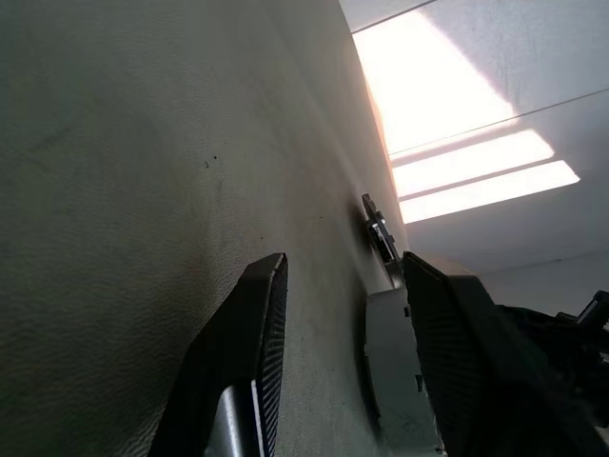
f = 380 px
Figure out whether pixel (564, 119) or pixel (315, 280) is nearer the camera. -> pixel (315, 280)
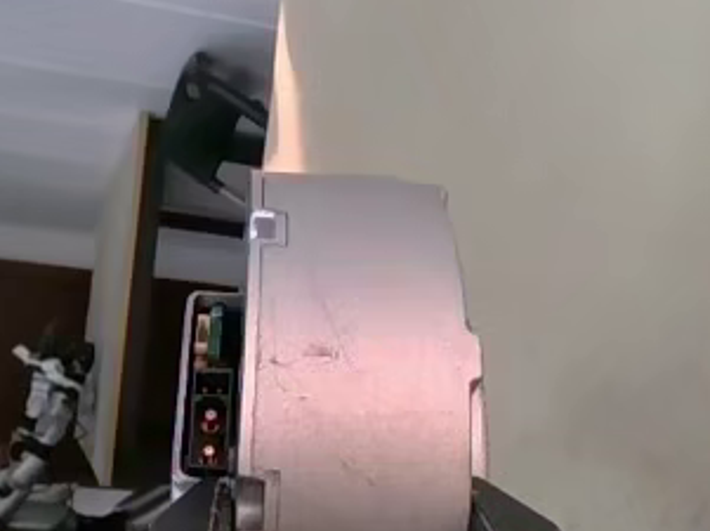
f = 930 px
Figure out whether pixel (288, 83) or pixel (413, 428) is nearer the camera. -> pixel (413, 428)
